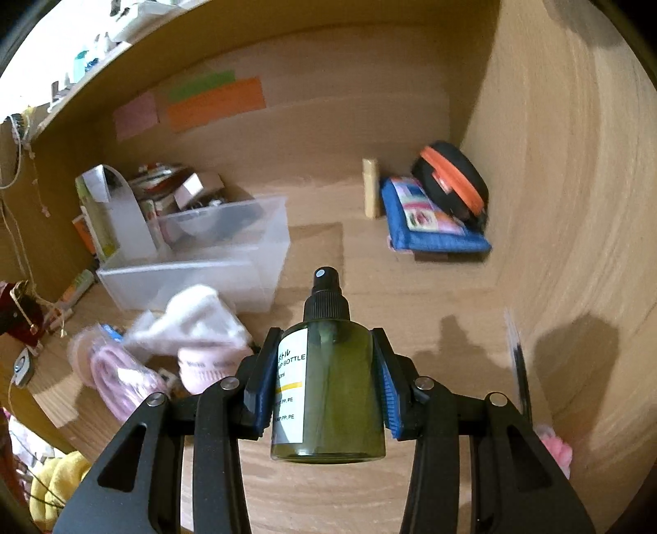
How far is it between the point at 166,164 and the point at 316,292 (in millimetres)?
483

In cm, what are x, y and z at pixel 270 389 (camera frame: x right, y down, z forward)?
(-1.9, 4.0, 8.0)

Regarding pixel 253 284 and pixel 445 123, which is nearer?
pixel 253 284

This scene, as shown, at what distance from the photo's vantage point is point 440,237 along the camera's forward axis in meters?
0.270

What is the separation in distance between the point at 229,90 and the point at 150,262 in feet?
1.160

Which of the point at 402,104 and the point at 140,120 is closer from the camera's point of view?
the point at 402,104

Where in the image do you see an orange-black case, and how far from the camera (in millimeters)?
(455,185), 257 millimeters

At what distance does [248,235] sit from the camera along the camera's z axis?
1.272 ft

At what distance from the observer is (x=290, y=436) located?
6.6 cm

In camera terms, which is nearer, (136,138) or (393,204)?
(393,204)

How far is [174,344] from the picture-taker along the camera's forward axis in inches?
7.32

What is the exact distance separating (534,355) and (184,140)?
24.69 inches

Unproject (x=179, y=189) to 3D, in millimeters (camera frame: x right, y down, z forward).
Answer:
(-268, -155, 397)

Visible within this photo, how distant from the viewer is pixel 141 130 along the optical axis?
380 mm

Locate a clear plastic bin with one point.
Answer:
(197, 263)

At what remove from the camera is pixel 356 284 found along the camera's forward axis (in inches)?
11.63

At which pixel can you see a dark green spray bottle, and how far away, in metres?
(328, 382), 0.076 metres

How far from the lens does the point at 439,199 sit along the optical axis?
281 mm

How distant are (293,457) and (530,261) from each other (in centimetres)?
24.3

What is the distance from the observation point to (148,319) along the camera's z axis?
217 mm

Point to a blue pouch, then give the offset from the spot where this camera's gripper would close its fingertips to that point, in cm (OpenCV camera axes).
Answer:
(427, 222), offset (12.0, -9.7, 15.0)
